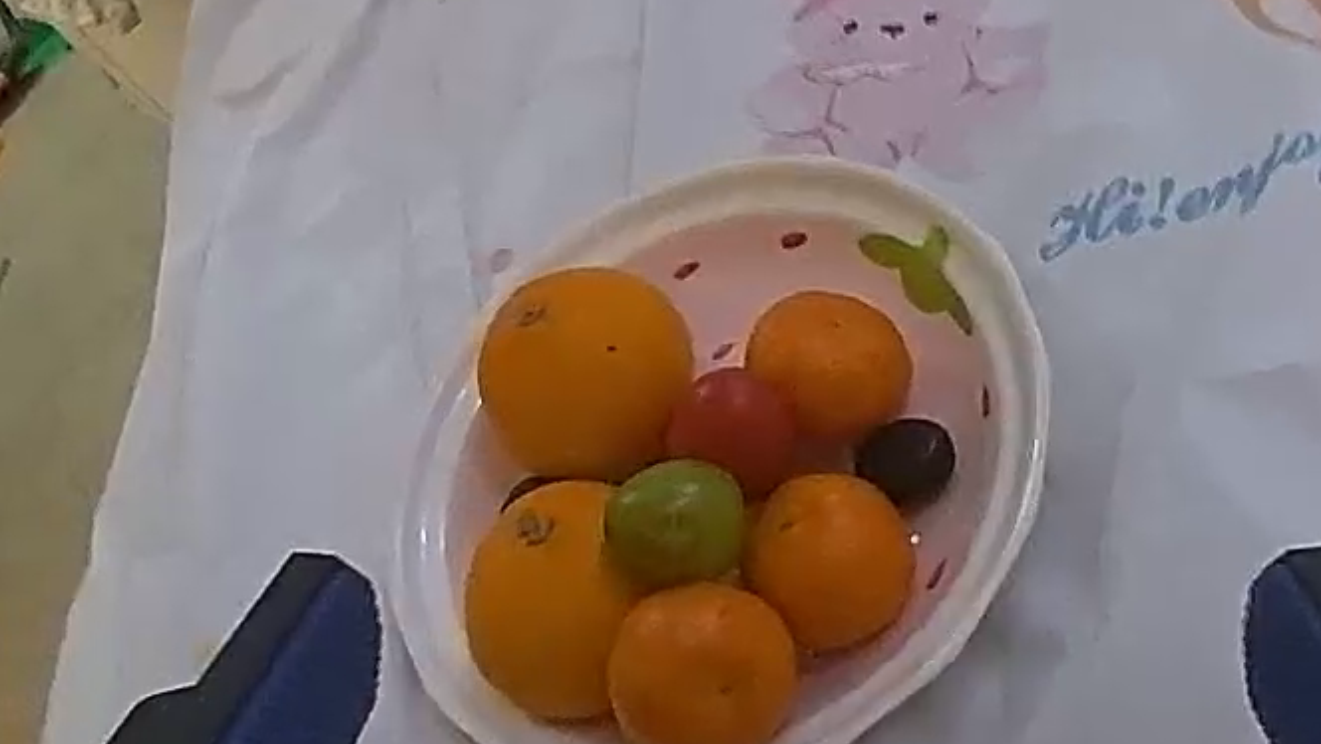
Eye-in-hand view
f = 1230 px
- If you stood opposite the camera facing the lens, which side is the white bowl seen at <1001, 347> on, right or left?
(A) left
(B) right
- A
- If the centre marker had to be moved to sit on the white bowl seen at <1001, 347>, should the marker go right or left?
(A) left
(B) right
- B
